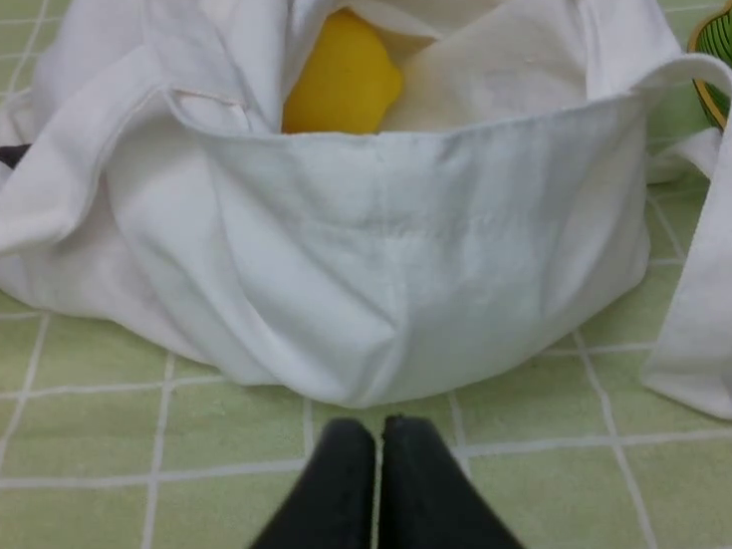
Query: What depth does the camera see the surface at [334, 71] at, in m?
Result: 0.354 m
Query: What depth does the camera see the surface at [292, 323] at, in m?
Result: 0.254 m
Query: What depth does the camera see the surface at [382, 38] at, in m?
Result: 0.371 m
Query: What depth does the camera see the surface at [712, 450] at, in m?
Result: 0.283 m
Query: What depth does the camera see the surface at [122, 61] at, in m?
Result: 0.257 m
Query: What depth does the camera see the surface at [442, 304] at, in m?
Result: 0.243 m
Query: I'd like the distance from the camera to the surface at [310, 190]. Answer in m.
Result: 0.232 m
